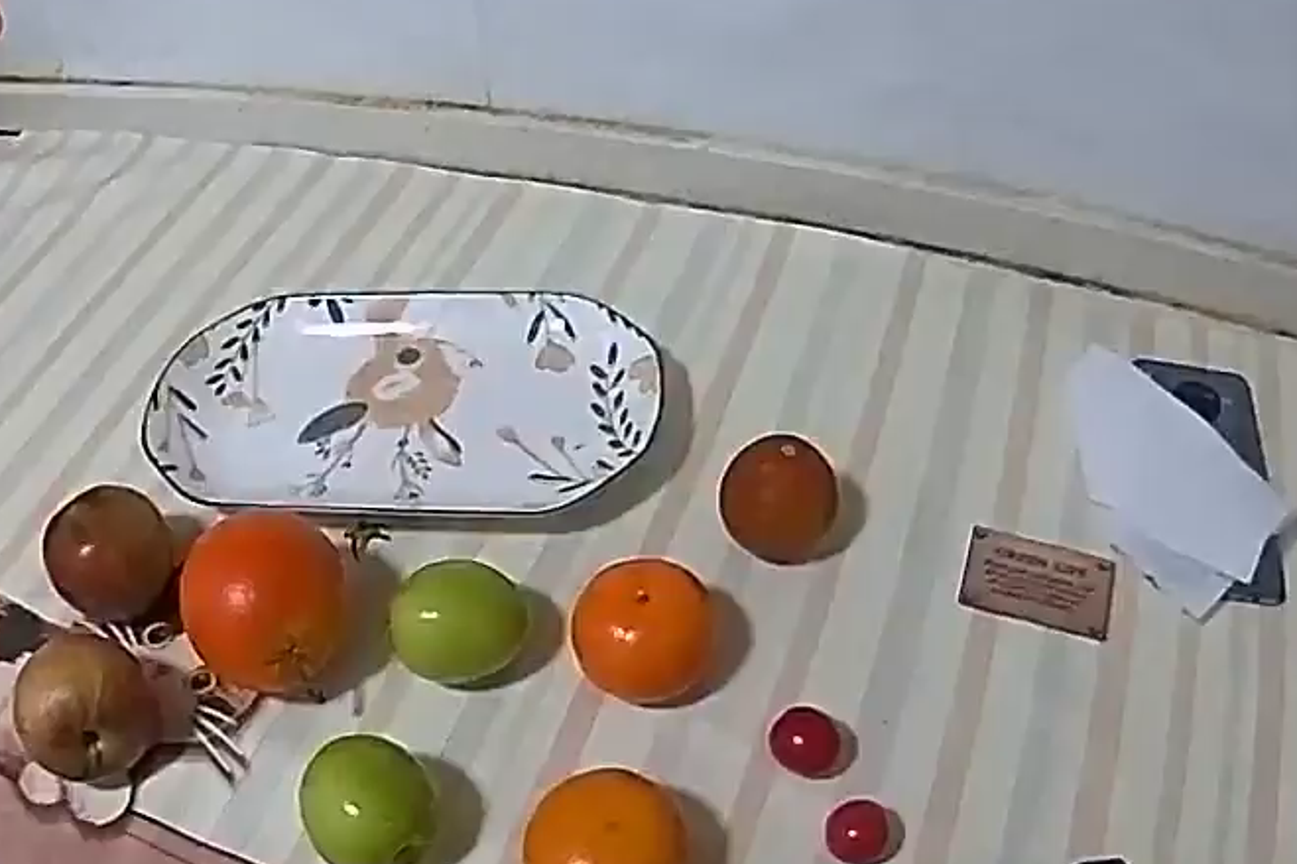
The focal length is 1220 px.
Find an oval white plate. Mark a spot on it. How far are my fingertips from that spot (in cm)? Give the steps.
Where the fingertips would meet: at (537, 860), depth: about 12.9 cm
Oval white plate: at (333, 406), depth: about 65.0 cm
Ahead = object depth - fingertip depth = 65.0 - 12.9 = 52.1 cm
Right of the fingertips: about -10.5 cm
Down from the fingertips: about -10.0 cm
Straight-line distance = sqrt(ahead^2 + right^2 + down^2) = sqrt(52.1^2 + (-10.5)^2 + (-10.0)^2) = 54.1 cm
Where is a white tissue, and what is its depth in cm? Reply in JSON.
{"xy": [1185, 512], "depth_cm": 52.2}
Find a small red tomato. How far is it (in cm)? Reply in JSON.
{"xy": [803, 735], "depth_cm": 48.7}
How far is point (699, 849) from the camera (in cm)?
47.8
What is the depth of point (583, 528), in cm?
58.9
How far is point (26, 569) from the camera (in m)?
0.61
